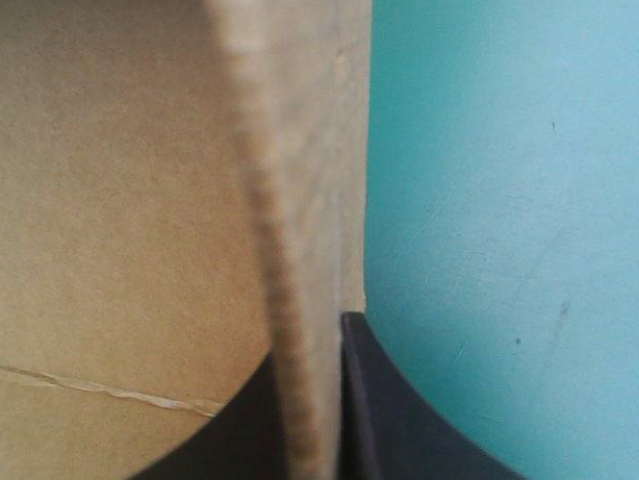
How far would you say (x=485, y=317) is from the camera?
0.371 meters

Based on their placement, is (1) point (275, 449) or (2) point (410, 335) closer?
(1) point (275, 449)

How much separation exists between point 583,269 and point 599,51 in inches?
7.11

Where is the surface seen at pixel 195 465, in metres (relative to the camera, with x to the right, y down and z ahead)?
(-0.015, 0.027, 0.064)

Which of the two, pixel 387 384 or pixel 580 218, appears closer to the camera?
pixel 387 384

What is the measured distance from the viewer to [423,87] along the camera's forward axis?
0.448 m

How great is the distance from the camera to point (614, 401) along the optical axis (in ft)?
1.082

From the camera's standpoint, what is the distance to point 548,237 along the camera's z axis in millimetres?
373

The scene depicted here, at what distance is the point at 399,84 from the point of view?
17.99 inches

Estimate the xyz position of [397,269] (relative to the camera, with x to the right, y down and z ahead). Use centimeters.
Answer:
(6.1, 2.3, 40.4)

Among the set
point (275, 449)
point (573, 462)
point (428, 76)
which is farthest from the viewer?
point (428, 76)

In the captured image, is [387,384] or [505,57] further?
[505,57]

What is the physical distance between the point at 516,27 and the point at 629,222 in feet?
0.628

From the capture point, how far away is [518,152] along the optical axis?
40.0 cm

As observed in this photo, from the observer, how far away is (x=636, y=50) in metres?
0.396

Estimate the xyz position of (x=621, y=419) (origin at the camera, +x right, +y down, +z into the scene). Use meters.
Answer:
(0.187, 0.110, 0.326)

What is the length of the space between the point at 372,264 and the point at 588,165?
177 millimetres

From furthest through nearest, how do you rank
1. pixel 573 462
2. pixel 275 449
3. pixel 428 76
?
pixel 428 76 > pixel 573 462 > pixel 275 449

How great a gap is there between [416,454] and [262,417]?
2.3 centimetres

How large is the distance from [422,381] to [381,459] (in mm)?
319

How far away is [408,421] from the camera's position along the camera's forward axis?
0.078 m

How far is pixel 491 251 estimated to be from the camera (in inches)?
15.09

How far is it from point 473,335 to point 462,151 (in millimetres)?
147
